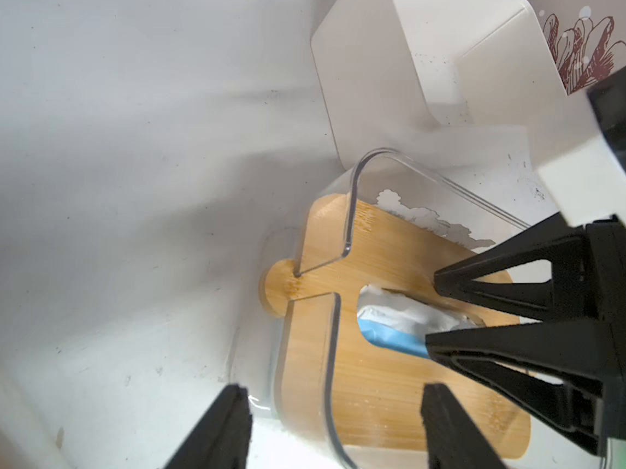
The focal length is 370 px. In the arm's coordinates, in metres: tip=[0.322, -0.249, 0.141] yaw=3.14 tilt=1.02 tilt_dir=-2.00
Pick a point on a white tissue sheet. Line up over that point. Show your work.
White tissue sheet: pixel (397, 319)
Spot straight below the gripper: (203, 382)
Gap right in the picture ≈ 0.077 m
Gap up in the picture ≈ 0.028 m
Picture right, in the arm's axes = (cos(yaw), sin(yaw)) = (cos(3.14), sin(3.14)) = (-1.000, 0.002)
Picture up, in the arm's axes = (-sin(yaw), cos(yaw)) = (-0.002, -1.000)
Move = gap right * picture right + gap up * picture up = 0.077 * (-1.000, 0.002) + 0.028 * (-0.002, -1.000) = (-0.077, -0.028) m
New position = tip + move = (0.322, -0.249) + (-0.077, -0.028) = (0.245, -0.277) m
Distance to move = sqrt((-0.077)^2 + (-0.028)^2) = 0.082 m
Lined up before moving (within 0.02 m)? 0.082 >= 0.02, so no
